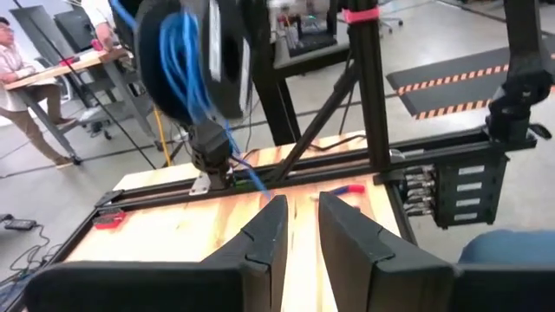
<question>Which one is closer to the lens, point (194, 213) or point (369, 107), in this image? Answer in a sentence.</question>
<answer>Point (369, 107) sits closer.</answer>
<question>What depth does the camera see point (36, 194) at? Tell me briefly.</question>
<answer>Depth: 259.4cm.</answer>
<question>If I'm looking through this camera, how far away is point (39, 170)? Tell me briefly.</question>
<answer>Roughly 308.1cm from the viewpoint.</answer>
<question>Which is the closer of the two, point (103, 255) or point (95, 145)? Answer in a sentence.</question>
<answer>Point (103, 255) sits closer.</answer>
